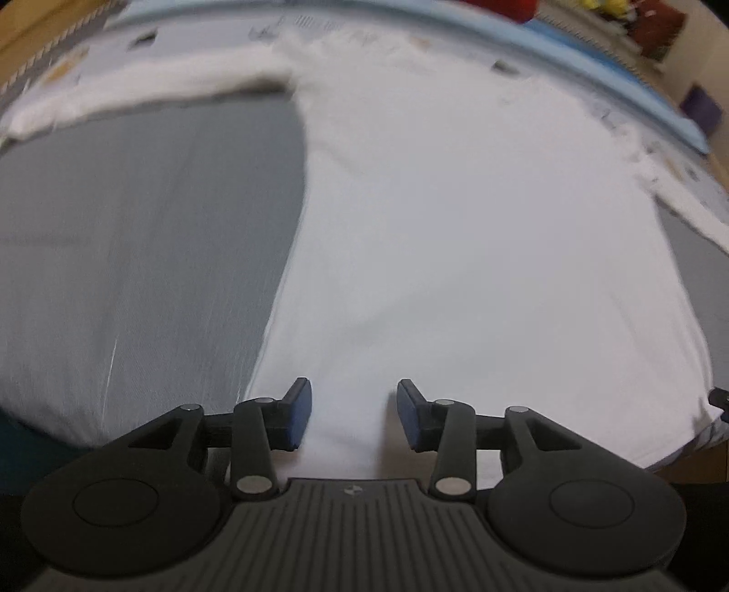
In this picture, how far from the camera is point x=176, y=294 in cm? Number only.

21.0

Let me know whether point x=527, y=246 is farther from the camera than 10 cm. Write 1 for yes and 0 for no.

1

please estimate depth for point x=440, y=264
Use cm. Number only.

24.8

Going by depth from the camera, is point x=334, y=89 the nearer one relative to point x=569, y=66? Write 1 for yes and 0 for no.

1

Point x=244, y=119 or point x=119, y=412: which one is nearer the camera?

point x=119, y=412

